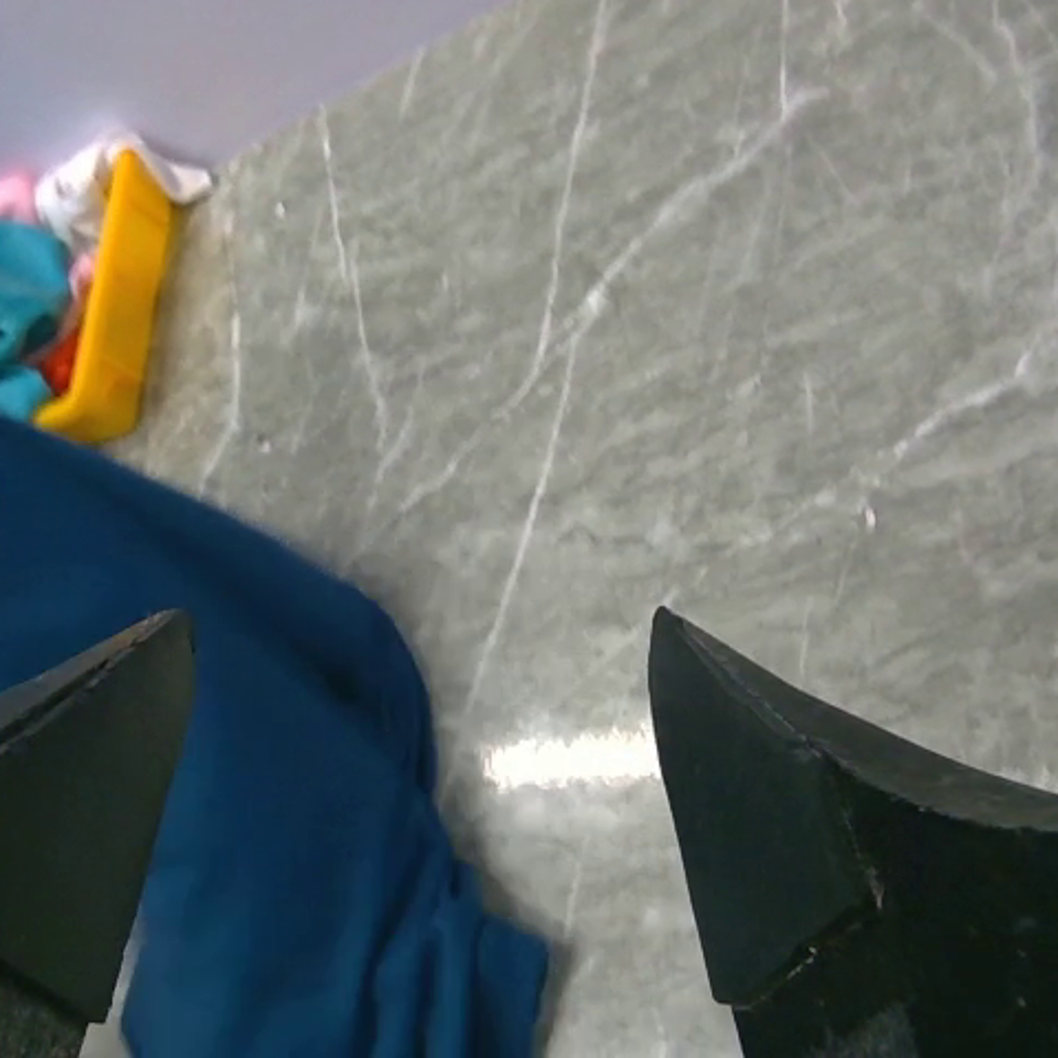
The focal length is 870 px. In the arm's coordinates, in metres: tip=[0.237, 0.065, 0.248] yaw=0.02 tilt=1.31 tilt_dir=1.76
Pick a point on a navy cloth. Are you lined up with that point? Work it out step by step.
Navy cloth: pixel (314, 924)
Where the gripper would land if it went straight down: (779, 771)
Error right in the picture ~ -0.173 m
Error up in the picture ~ -0.057 m
Picture right, in the arm's axes = (cos(yaw), sin(yaw)) = (cos(0.02), sin(0.02)) = (1.000, 0.020)
Picture up, in the arm's axes = (-sin(yaw), cos(yaw)) = (-0.020, 1.000)
Move = error right * picture right + error up * picture up = -0.173 * (1.000, 0.020) + (-0.057) * (-0.020, 1.000) = (-0.172, -0.060) m
Target = tip + move = (0.237, 0.065) + (-0.172, -0.060) = (0.065, 0.005) m
Length of the move = sqrt((-0.172)**2 + (-0.060)**2) = 0.182 m
Lined up (within 0.02 m)? 0.182 >= 0.02, so no
